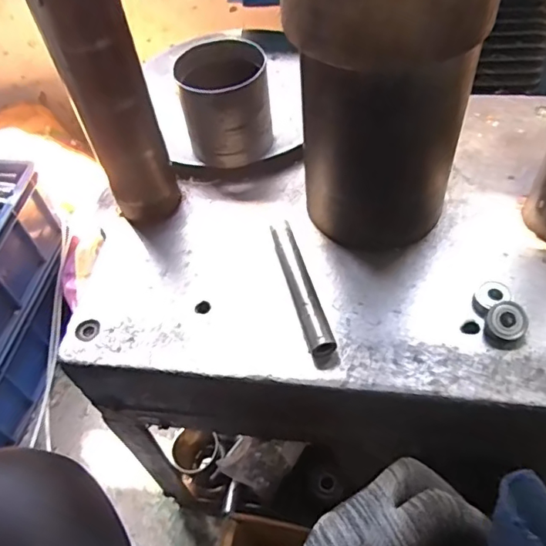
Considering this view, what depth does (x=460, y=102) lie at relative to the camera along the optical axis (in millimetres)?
387

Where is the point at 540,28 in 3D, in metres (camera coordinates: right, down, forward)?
(0.332, -0.303, 0.654)

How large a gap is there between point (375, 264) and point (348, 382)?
0.12m

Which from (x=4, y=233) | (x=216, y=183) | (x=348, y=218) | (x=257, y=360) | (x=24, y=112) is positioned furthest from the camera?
(x=24, y=112)

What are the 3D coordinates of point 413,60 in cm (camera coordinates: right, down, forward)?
(8.7, -13.2, 32.6)

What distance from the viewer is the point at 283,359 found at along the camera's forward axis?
0.42 m

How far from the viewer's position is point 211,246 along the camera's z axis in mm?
498

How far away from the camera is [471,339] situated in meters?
0.42

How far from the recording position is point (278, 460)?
2.343 feet

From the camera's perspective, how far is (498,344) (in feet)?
1.36

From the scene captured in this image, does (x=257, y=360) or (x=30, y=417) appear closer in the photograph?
(x=257, y=360)

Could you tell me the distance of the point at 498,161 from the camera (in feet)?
1.76

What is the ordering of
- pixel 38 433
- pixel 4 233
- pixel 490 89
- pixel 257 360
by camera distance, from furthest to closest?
pixel 38 433, pixel 4 233, pixel 490 89, pixel 257 360

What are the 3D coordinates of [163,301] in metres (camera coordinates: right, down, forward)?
(-0.098, 0.025, 0.468)

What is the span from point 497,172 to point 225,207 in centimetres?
27.5

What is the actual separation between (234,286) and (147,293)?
0.08 metres

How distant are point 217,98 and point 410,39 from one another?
0.685 feet

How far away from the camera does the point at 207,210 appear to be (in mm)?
527

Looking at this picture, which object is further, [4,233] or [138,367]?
[4,233]

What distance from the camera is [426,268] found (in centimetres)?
46.4

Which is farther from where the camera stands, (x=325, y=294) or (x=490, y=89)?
(x=490, y=89)

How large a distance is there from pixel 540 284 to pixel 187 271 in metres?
0.31

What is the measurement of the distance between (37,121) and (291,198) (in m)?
0.75
